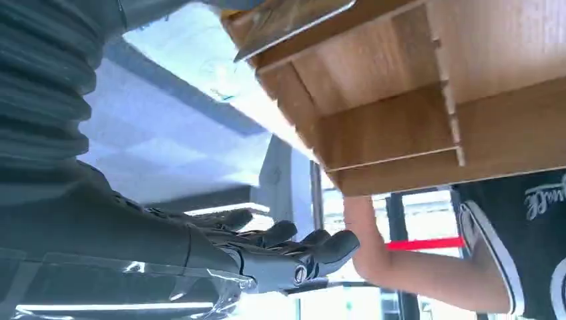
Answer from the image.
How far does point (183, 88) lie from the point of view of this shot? around 173.7 cm
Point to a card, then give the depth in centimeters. (294, 20), 11.4 cm
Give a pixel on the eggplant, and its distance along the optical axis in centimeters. There isn't an eggplant in this view.
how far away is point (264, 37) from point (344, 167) around 13.7 cm
